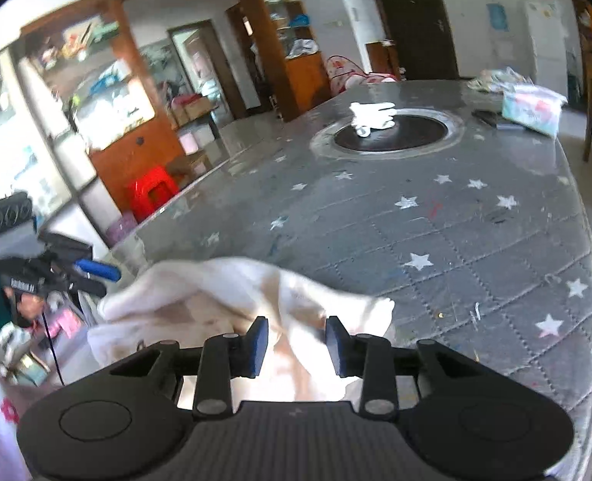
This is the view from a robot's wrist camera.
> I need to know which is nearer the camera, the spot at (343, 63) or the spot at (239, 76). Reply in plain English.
the spot at (343, 63)
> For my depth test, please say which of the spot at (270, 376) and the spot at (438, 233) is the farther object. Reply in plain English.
The spot at (438, 233) is more distant.
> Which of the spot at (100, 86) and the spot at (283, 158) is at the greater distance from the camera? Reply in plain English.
I think the spot at (100, 86).
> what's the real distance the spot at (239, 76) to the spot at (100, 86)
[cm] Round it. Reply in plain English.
Roughly 314 centimetres.
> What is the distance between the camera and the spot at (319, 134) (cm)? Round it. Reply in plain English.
Its depth is about 60 centimetres.
